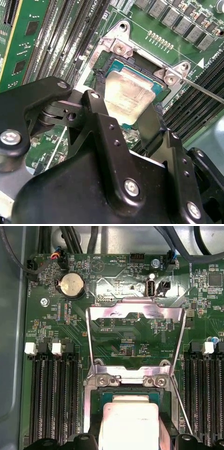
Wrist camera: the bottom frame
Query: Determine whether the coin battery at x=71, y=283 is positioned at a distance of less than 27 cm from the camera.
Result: yes
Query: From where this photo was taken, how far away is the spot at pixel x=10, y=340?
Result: 15.6 cm
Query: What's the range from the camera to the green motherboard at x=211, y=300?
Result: 16.9 cm
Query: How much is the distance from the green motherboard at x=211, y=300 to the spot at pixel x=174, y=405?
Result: 9.3 cm
